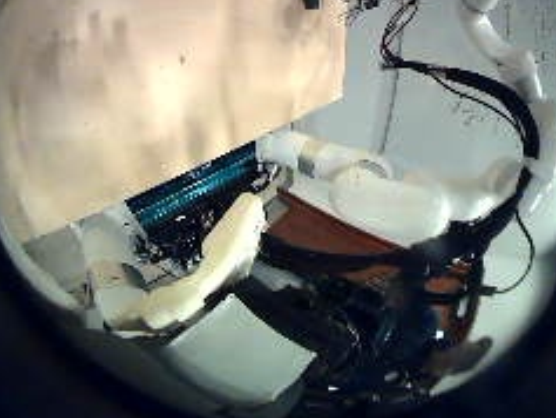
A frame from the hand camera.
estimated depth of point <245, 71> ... 26 cm
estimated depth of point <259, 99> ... 32 cm
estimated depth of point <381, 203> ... 27 cm
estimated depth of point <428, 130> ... 77 cm
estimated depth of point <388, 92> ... 77 cm
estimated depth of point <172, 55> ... 16 cm
